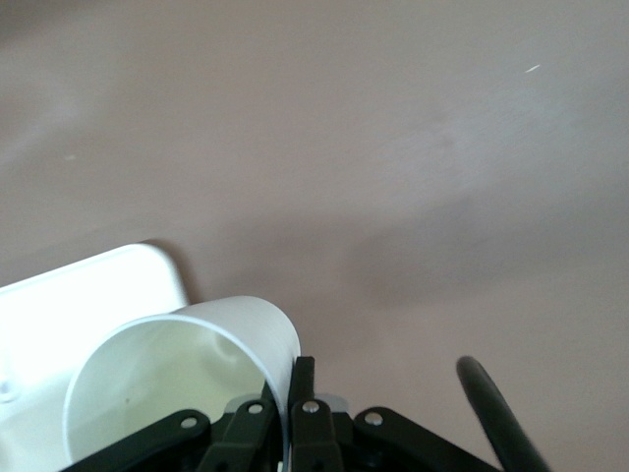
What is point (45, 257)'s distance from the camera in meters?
0.34

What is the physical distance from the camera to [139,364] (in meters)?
0.16

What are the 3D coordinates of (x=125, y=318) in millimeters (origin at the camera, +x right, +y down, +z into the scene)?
(-168, 71, 331)

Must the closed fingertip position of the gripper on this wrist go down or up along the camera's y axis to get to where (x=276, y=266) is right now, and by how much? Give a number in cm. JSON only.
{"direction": "up", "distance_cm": 3.5}

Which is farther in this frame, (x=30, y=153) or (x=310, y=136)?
(x=30, y=153)

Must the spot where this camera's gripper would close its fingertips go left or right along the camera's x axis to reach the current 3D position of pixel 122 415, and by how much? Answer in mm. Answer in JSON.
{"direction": "left", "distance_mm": 65}

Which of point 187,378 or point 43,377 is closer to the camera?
point 187,378

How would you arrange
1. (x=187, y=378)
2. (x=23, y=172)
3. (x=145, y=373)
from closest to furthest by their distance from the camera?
1. (x=145, y=373)
2. (x=187, y=378)
3. (x=23, y=172)

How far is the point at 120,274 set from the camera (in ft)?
1.07

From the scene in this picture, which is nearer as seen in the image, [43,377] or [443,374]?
[443,374]

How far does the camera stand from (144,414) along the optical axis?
0.16m

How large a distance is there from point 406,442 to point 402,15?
0.970 feet

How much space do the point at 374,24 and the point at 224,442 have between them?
29.9 centimetres

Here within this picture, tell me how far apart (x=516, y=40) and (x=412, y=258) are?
7.10 inches

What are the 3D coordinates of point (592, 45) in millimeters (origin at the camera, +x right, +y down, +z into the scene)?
(202, -140, 276)

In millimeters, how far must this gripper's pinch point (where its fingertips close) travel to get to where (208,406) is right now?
51

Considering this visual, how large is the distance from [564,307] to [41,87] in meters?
0.47

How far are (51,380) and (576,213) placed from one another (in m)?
0.47

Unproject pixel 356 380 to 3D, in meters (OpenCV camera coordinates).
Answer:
(0.033, 0.120, 0.319)

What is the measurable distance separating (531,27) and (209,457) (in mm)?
337

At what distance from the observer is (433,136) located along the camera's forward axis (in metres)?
0.29

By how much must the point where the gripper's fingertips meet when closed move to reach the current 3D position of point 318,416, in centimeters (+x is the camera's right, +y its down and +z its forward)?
(1.1, -0.7, -5.2)

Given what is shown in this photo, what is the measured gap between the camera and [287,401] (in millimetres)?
131

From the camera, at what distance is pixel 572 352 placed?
29.8cm

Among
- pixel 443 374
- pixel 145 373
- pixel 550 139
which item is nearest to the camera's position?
pixel 145 373

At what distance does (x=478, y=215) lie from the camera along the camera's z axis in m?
0.30

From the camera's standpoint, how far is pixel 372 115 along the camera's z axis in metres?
0.30
